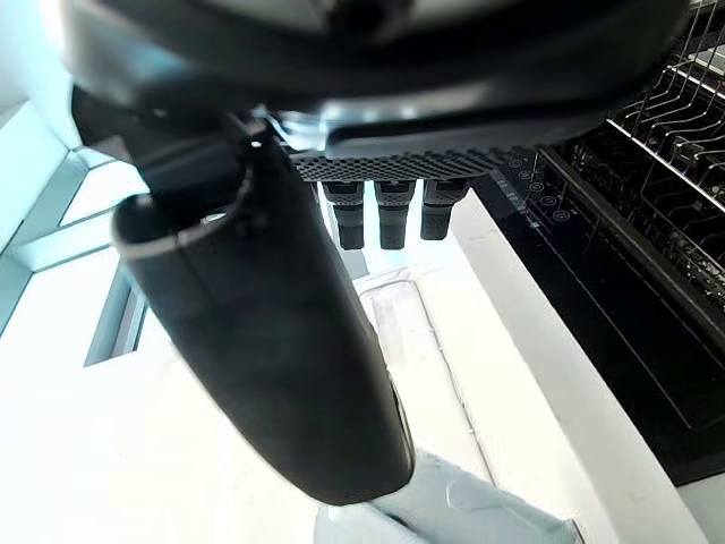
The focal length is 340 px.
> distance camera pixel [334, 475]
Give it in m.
0.071m
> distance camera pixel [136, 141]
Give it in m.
0.049m
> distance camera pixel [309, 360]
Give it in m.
0.060m
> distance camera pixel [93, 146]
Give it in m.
0.050m
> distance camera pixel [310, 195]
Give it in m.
0.062m
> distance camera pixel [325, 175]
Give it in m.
0.089m
